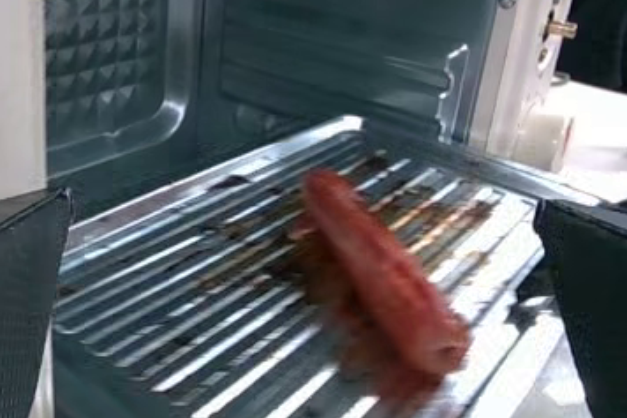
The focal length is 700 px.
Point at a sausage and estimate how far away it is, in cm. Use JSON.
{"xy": [427, 334], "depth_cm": 22.6}
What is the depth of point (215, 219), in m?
0.312
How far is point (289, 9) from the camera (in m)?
0.438
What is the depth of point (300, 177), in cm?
35.5
